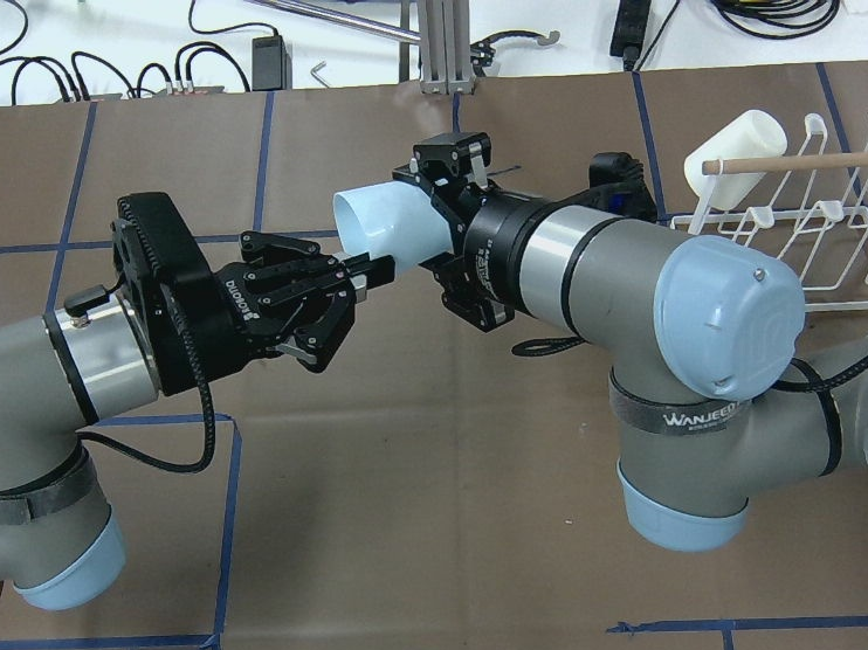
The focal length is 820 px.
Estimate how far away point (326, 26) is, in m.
1.24
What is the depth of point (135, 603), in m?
0.81
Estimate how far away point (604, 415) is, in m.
0.87
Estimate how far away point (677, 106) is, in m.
1.04
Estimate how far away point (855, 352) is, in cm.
48.8
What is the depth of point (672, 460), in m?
0.46
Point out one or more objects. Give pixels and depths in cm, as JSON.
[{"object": "white ikea cup", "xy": [750, 133], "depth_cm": 81.7}, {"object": "black power adapter", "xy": [271, 63], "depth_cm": 120.2}, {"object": "aluminium frame post", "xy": [445, 25], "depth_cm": 97.1}]
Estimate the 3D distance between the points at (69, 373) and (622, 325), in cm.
32.4
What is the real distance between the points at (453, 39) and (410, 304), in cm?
33.8
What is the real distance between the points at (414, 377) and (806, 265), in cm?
45.3
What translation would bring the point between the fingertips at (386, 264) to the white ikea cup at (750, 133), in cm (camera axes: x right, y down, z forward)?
34.9, -17.2, 21.3
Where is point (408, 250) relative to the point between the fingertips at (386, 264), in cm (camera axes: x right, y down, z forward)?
1.6, -1.1, 0.5
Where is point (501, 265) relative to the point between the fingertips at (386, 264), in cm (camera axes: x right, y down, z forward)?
7.8, 1.9, -9.5
